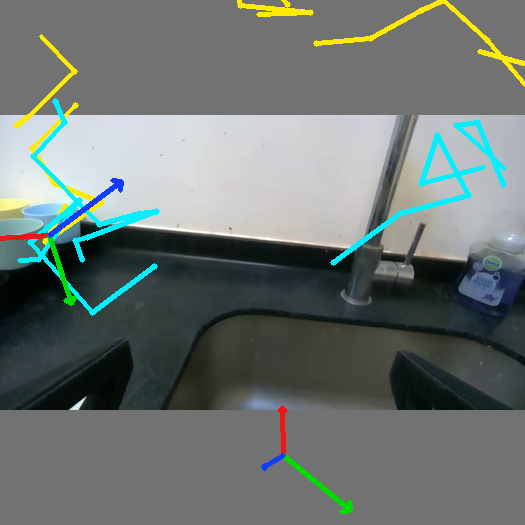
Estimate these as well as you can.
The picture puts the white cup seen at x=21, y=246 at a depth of 35.7 cm.
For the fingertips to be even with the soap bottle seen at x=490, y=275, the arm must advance 26.1 cm.
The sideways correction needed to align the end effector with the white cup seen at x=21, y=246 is 32.5 cm left.
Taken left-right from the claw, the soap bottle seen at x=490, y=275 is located 32.3 cm right.
